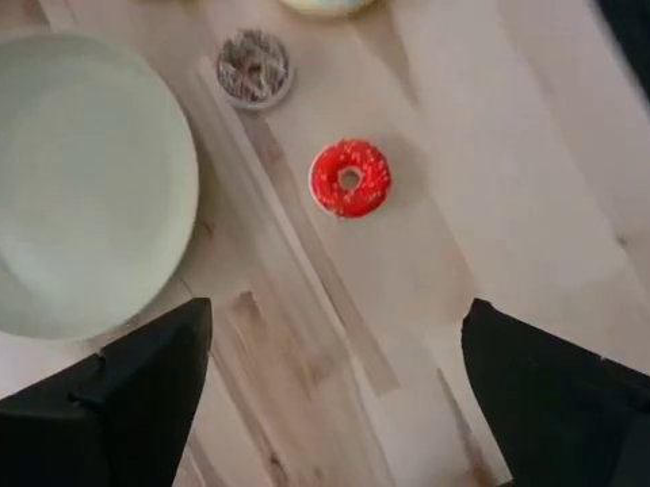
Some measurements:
Prompt: Does the width of the small brown-sprinkled donut exceed 9 cm? Reply YES or NO.
Response: NO.

